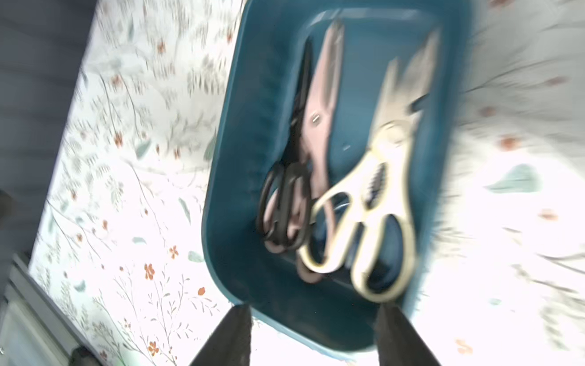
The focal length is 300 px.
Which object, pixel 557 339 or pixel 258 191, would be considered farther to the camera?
pixel 258 191

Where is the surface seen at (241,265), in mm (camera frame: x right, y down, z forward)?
(-39, 59, 251)

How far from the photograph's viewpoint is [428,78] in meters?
0.211

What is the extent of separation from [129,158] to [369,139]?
1.020 ft

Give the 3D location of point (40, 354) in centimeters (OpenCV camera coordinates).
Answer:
(-36.1, 22.6, 49.2)

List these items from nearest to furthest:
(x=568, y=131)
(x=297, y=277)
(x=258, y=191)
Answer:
(x=568, y=131) < (x=297, y=277) < (x=258, y=191)

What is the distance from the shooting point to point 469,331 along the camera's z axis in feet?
0.689

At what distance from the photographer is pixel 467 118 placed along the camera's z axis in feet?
0.667

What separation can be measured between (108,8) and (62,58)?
118 millimetres

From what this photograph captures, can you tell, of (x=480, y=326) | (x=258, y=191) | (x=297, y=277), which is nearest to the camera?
(x=480, y=326)

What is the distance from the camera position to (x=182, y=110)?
1.150 feet

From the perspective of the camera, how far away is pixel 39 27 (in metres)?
0.436

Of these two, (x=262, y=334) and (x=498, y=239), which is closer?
(x=498, y=239)

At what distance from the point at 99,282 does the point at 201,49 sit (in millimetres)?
309

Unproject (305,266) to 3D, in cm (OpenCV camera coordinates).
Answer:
(1.1, 6.0, 24.6)

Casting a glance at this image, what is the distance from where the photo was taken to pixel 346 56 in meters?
0.244

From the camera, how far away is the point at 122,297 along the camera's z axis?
40.0 cm

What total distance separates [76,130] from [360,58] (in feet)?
1.401

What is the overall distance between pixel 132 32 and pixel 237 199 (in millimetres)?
290

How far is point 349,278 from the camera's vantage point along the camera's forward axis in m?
0.245

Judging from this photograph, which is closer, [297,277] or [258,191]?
[297,277]

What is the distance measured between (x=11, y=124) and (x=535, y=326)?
2.115 ft

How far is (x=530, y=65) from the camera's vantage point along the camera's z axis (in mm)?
183
